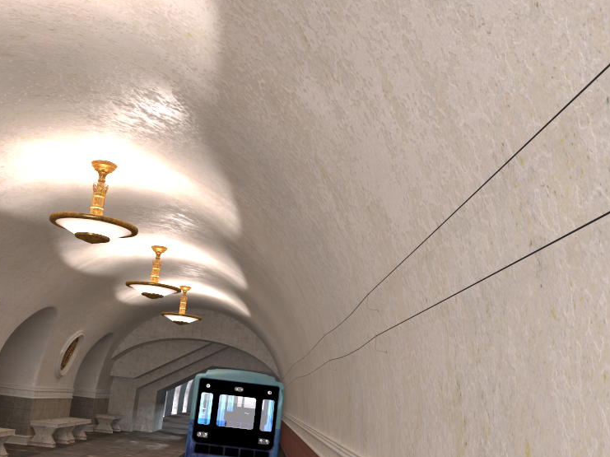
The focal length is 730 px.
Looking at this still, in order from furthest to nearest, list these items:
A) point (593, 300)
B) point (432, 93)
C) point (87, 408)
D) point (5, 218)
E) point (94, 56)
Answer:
point (87, 408), point (5, 218), point (94, 56), point (432, 93), point (593, 300)

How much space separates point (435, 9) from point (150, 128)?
5216 mm

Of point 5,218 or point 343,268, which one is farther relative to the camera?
point 5,218

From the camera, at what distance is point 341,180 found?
3956mm

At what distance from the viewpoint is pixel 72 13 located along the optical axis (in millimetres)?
5006

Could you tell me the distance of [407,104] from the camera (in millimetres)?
2549

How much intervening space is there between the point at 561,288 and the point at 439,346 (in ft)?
3.93

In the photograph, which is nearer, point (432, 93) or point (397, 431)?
point (432, 93)

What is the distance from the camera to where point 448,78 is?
7.03ft

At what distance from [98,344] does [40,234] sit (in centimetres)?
1092

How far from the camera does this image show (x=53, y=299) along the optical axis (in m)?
14.0

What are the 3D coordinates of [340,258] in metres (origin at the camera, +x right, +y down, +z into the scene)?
(0.23, 0.20, 4.87)

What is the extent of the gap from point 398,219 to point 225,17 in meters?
1.54

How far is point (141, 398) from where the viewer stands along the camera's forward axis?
79.1 feet

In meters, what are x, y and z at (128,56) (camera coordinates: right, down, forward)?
(-1.30, -1.27, 5.40)

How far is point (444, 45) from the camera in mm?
2080

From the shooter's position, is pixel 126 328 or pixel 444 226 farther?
pixel 126 328

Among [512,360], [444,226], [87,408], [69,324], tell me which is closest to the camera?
[512,360]

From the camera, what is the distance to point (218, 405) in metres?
17.0

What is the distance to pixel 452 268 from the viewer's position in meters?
2.56

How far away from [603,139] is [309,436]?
888 centimetres

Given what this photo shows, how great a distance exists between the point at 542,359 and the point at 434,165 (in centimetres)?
85

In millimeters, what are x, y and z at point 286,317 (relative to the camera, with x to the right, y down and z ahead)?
(-290, 1357, 11086)
